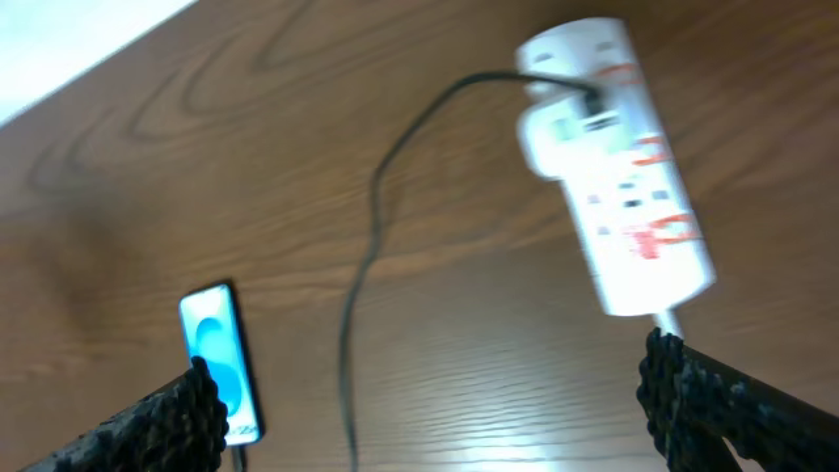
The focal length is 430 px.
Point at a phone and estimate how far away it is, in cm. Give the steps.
Position in the image: (211, 321)
Endpoints: (204, 288), (236, 443)
Size in pixels = sqrt((236 - 204)^2 + (443 - 288)^2) = 158 px
Real size ≈ 15.8 cm
Distance from the camera = focal length * real size / size in pixels = 430 * 15.8 / 158 = 43.0 cm
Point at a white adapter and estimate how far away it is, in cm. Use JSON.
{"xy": [601, 151], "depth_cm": 26.1}
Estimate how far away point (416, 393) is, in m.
0.359
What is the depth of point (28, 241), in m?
0.561
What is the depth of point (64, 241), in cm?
53.4
